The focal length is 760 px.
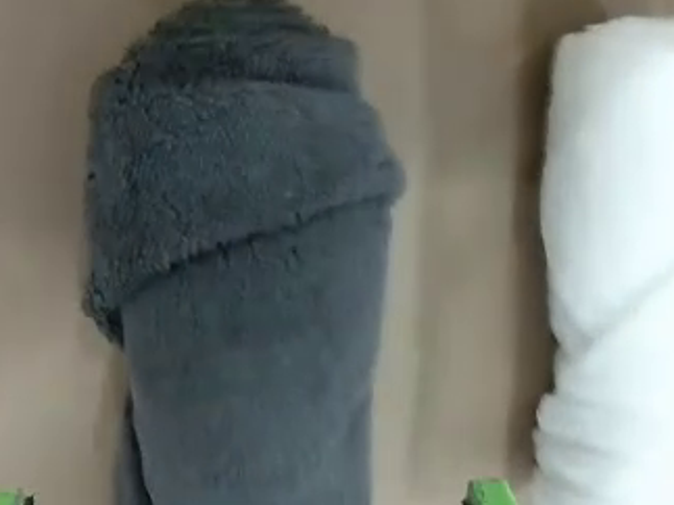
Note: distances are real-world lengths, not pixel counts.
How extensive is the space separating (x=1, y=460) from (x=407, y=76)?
0.19 metres

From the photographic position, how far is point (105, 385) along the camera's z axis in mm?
229

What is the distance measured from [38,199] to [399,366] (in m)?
0.15

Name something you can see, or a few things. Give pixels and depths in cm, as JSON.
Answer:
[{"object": "dark grey towel", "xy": [241, 345], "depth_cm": 17.3}]

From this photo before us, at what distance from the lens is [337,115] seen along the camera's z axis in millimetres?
167

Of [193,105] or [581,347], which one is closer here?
[193,105]

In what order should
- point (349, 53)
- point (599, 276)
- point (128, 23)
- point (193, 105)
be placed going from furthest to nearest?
point (599, 276)
point (128, 23)
point (349, 53)
point (193, 105)

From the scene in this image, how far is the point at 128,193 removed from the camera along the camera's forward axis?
0.551 feet

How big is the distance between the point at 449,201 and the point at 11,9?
16.4cm

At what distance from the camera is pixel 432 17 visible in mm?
256

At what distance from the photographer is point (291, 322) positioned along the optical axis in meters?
0.17

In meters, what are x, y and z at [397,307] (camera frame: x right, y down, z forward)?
(0.022, 0.020, 0.276)

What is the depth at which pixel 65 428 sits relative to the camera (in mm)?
226

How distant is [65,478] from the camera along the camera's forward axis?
230 mm

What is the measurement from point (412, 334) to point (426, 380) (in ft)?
0.07

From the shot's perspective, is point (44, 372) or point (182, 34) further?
point (44, 372)

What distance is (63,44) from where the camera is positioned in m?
0.20

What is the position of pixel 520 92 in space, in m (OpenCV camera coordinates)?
(0.071, -0.061, 0.281)
